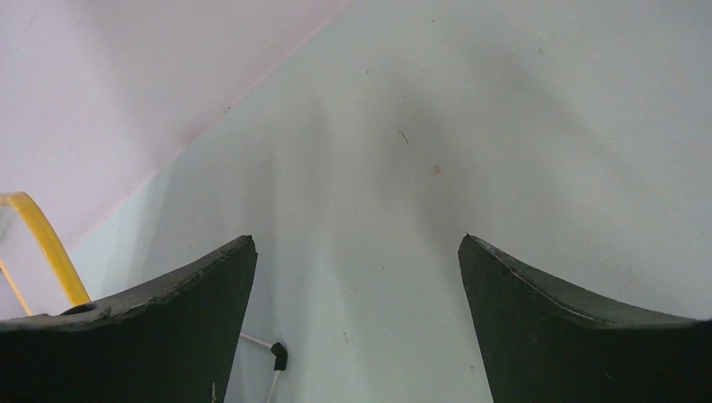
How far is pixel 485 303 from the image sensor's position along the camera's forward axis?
0.389ft

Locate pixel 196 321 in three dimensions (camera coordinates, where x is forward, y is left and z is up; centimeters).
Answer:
(9.5, 4.3, -3.1)

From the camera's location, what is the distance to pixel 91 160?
26.52 inches

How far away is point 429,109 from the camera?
1.152 feet

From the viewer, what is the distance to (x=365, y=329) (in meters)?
0.285

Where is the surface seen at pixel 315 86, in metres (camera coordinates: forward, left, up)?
(0.496, 0.060, 0.161)

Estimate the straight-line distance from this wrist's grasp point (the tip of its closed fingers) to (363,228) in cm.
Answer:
18.2

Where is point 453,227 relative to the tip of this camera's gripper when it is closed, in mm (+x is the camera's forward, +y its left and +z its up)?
(130, -74, -2)

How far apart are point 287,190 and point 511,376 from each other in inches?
13.95

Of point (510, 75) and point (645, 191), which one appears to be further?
point (510, 75)

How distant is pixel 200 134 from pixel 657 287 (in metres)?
0.675

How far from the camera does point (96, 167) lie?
0.688 metres

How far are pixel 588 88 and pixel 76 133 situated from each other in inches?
29.95

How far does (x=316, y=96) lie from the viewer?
483 millimetres

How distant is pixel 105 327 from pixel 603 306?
98 mm

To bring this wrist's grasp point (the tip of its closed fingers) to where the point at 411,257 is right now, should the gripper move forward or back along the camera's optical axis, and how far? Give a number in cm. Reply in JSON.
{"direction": "forward", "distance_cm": 14.0}

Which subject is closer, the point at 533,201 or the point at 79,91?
the point at 533,201

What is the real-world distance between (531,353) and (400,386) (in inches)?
7.31

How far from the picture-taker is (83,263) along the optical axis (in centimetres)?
69.8

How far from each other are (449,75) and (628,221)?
209 millimetres

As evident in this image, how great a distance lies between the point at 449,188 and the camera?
11.71 inches

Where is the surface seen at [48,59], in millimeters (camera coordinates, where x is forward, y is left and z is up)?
(535, 465, 215)

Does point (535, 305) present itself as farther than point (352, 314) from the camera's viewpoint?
No

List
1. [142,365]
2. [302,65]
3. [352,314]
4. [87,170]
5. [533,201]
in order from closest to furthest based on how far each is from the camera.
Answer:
1. [142,365]
2. [533,201]
3. [352,314]
4. [302,65]
5. [87,170]

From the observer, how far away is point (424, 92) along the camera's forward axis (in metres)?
0.366

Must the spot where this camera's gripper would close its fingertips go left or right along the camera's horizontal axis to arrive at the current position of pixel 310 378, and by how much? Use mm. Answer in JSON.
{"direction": "left", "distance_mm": 39}

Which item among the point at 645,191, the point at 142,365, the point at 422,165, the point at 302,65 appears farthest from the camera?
the point at 302,65
